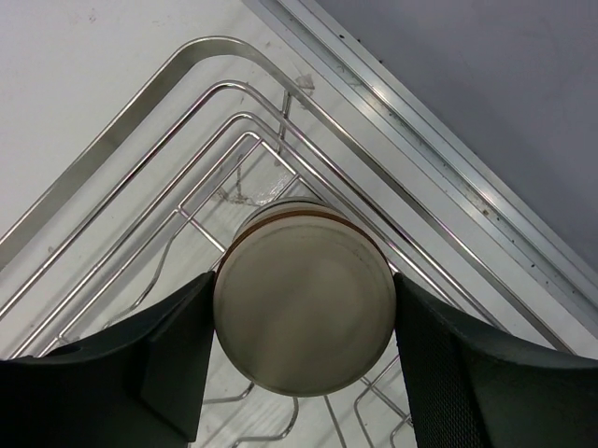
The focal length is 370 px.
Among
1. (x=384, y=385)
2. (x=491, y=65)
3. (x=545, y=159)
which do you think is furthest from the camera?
(x=384, y=385)

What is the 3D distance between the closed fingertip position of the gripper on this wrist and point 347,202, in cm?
10.6

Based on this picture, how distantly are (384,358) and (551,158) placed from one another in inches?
6.50

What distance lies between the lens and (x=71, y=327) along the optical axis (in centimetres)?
24.7

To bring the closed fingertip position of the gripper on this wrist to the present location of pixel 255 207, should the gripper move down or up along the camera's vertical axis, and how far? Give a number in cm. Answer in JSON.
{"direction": "up", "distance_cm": 3.3}

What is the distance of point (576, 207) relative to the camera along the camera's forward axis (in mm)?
240

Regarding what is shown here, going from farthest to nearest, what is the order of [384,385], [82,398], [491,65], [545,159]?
[384,385], [545,159], [491,65], [82,398]

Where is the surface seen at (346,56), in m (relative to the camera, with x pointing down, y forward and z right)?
(-0.123, 0.259, 0.028)

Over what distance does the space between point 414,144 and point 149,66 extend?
0.614ft

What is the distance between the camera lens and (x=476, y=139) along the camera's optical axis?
256mm

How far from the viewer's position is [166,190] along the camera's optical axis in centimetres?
21.9

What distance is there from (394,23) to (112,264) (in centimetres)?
24.1

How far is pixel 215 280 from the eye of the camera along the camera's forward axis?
0.446ft

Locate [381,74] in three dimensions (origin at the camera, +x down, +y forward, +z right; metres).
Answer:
(-0.113, 0.264, 0.054)

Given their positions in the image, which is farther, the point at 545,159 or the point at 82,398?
the point at 545,159

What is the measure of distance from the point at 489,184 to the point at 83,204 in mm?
284

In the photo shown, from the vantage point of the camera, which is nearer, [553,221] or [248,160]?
[248,160]

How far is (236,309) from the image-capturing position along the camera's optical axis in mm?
122

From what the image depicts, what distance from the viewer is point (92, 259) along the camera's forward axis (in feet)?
0.802

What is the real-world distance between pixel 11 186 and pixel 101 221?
0.210ft

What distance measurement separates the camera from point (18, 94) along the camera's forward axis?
240 mm

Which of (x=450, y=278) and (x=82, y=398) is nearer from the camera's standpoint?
(x=82, y=398)

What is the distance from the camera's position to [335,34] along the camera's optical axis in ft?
0.855

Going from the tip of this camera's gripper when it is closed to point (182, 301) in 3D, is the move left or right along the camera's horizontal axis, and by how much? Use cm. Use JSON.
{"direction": "left", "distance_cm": 3.5}

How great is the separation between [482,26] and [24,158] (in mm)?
286

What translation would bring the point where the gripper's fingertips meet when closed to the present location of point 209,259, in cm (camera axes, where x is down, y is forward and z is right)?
(0.2, 9.6, -6.3)

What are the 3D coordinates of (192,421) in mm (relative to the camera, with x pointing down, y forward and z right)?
(60, 113, -35)
